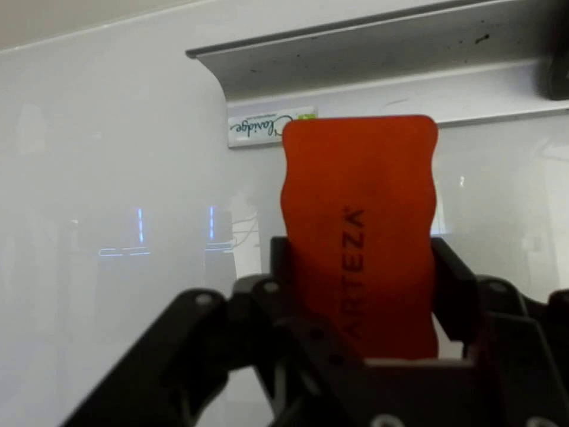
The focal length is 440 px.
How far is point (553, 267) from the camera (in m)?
0.204
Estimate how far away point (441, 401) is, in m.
0.085
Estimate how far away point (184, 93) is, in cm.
25.8
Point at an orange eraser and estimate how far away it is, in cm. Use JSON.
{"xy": [357, 197], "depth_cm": 14.9}
